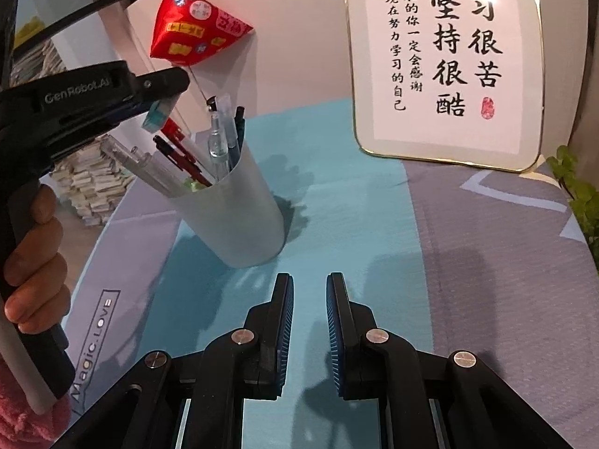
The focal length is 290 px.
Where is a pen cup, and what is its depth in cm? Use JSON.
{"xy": [234, 215], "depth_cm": 20.0}
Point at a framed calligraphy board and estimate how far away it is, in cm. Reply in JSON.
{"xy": [444, 20], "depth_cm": 19.9}
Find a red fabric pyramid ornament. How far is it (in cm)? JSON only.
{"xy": [191, 30], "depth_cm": 40.9}
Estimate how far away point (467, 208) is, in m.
0.217
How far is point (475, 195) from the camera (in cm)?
22.3
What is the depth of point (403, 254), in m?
0.210
